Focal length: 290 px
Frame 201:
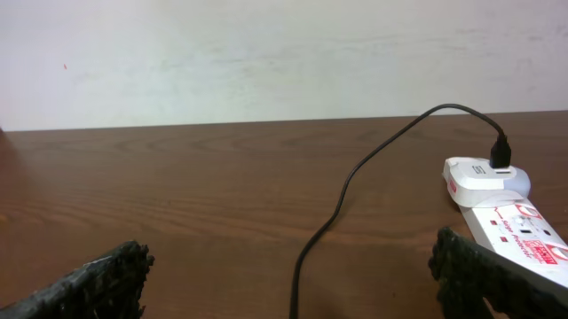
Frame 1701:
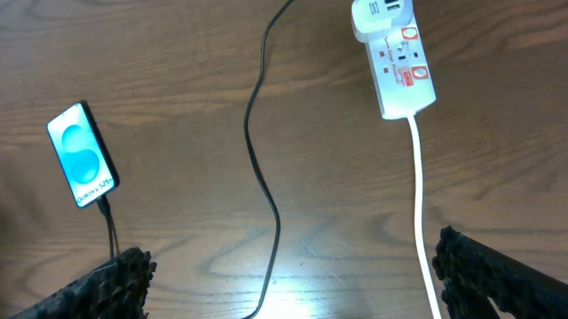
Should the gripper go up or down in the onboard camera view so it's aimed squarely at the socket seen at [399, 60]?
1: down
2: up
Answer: 2
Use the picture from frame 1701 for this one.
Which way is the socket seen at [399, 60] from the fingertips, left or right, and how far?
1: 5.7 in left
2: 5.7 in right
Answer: 2
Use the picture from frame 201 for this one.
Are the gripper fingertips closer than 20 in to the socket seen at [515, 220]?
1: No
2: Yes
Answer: 2
